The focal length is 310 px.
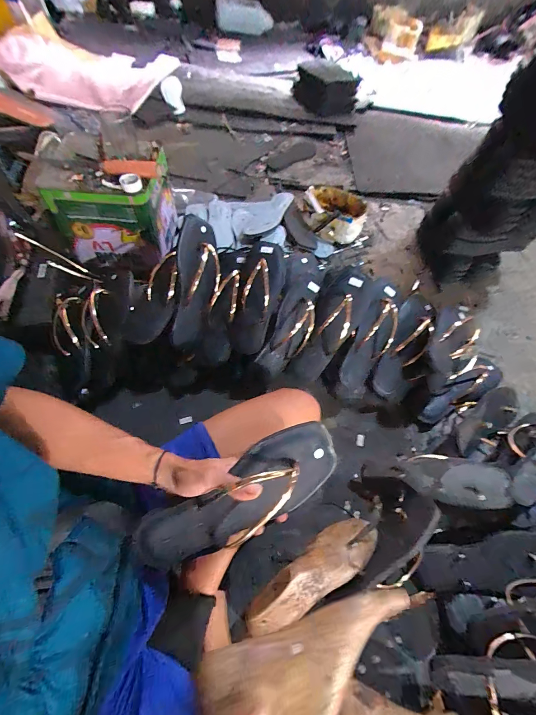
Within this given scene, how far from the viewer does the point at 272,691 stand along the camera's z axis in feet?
0.958

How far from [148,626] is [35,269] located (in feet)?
2.572

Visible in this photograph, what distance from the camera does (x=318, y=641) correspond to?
0.317m

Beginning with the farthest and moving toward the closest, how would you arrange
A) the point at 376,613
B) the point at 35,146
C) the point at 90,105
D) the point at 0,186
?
1. the point at 90,105
2. the point at 35,146
3. the point at 0,186
4. the point at 376,613

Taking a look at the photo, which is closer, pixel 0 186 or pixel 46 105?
pixel 0 186

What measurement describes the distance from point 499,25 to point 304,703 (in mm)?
2924

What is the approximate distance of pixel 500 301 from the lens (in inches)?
35.49

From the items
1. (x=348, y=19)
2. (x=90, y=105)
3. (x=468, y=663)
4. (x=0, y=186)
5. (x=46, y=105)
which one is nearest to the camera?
(x=468, y=663)

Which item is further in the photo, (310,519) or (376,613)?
(310,519)

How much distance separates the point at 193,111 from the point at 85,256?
1.040m

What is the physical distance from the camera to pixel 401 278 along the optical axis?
3.111ft

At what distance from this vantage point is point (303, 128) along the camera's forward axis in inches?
50.61

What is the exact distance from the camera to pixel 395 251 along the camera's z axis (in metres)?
1.010

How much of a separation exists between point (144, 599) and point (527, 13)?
10.055 feet

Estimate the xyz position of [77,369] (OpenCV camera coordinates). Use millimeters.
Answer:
(-404, 25, 663)

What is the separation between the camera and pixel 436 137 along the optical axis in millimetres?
1244

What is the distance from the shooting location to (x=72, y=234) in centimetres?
77.5

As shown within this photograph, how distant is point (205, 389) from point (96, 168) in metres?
0.562

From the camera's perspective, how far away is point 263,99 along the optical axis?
4.528ft

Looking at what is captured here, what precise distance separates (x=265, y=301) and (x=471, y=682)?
0.668 m

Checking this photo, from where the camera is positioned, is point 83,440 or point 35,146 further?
point 35,146

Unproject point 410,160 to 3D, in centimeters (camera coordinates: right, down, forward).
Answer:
(54.5, -75.7, 119.6)

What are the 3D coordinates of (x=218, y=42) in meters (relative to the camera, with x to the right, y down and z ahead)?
(-0.280, -1.782, 1.764)
